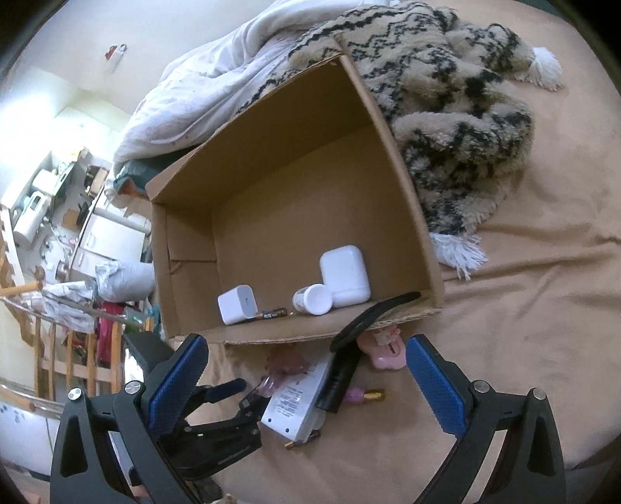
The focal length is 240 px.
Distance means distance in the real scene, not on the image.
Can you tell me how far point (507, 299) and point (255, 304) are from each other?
270 mm

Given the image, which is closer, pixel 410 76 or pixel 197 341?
pixel 197 341

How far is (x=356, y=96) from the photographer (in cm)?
16.4

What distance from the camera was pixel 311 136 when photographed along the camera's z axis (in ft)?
0.720

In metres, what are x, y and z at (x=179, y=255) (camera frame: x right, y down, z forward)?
(-0.170, -0.018, 0.282)

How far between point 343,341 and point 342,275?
0.095 m

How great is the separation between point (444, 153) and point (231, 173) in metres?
0.226

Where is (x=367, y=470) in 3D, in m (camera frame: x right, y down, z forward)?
(0.053, 0.181, 0.152)

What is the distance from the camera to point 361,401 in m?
0.181

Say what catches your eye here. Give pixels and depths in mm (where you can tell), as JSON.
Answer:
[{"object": "tan sheet", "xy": [524, 349]}, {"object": "strap", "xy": [366, 319], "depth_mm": 122}, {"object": "white earbud case", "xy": [344, 275], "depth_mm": 211}, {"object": "thin battery", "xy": [274, 313], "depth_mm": 267}, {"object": "patterned fleece blanket", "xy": [458, 108], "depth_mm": 148}, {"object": "open cardboard box", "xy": [388, 128]}]

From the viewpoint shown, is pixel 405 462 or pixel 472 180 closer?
pixel 405 462

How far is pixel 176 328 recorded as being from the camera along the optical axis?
25.4cm

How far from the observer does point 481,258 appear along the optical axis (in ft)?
0.516

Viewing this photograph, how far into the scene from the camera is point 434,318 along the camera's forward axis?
0.565 feet

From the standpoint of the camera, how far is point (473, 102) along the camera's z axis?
0.434 ft

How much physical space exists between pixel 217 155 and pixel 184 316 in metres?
0.196

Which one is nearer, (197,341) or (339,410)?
(197,341)

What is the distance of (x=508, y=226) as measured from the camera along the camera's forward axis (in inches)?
5.90
